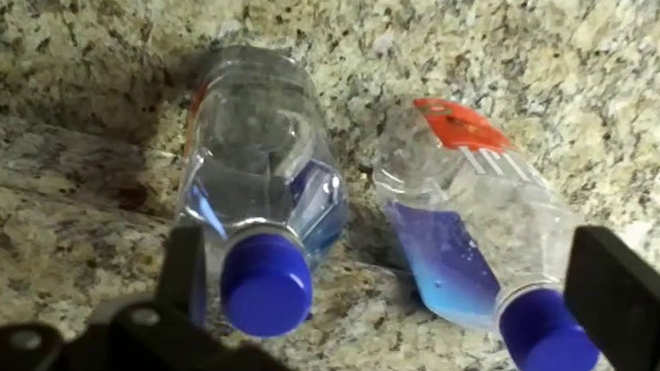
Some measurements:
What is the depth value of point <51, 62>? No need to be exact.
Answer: Looks like 0.35 metres.
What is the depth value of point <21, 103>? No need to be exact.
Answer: Looks like 0.35 metres.
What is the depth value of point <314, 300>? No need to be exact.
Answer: Looks like 0.30 metres.
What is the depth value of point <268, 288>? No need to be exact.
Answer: Looks like 0.21 metres.
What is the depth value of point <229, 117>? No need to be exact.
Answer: Looks like 0.27 metres.
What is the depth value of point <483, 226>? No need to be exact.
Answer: Looks like 0.28 metres.
